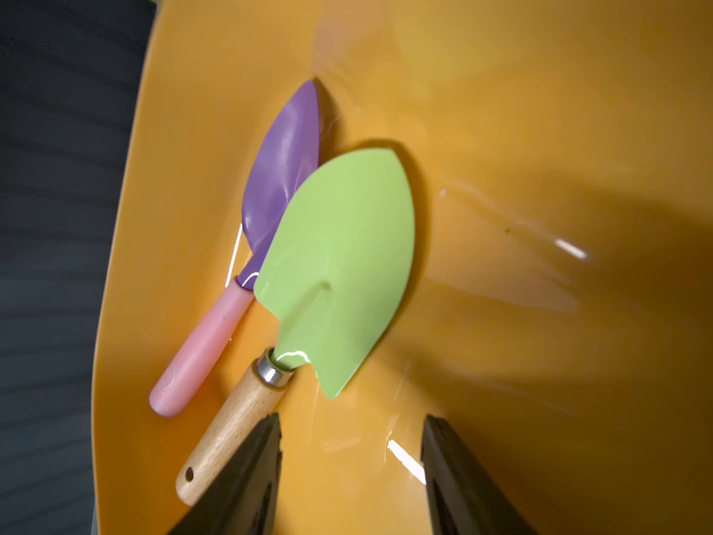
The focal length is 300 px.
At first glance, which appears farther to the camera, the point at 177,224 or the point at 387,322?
the point at 177,224

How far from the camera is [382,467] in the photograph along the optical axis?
0.394ft

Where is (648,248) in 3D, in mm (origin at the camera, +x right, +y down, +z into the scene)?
(66, -4, 68)

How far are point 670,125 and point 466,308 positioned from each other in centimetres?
6.2

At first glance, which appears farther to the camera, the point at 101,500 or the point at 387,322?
the point at 101,500

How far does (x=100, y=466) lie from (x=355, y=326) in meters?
0.18

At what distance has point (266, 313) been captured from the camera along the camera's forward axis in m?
0.18

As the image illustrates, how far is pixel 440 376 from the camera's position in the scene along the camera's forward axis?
0.344 ft

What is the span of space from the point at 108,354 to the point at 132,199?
9.9 cm

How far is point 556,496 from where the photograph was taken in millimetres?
82

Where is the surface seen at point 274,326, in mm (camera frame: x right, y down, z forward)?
(-48, 32, 177)

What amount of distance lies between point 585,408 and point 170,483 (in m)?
0.22

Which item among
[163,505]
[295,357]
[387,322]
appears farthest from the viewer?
[163,505]

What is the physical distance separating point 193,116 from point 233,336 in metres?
0.13

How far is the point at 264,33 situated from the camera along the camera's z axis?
128 mm

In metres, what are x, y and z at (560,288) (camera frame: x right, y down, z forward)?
(0.054, 0.005, 0.081)

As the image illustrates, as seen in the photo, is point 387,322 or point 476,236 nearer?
point 476,236

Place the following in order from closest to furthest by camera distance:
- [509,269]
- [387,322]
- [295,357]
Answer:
[509,269] → [387,322] → [295,357]

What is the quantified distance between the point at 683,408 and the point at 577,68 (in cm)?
7.5

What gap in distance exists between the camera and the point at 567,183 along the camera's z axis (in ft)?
0.25

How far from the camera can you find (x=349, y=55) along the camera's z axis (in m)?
0.12

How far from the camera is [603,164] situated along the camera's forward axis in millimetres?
71

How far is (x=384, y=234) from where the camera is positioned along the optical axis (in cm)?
11.7
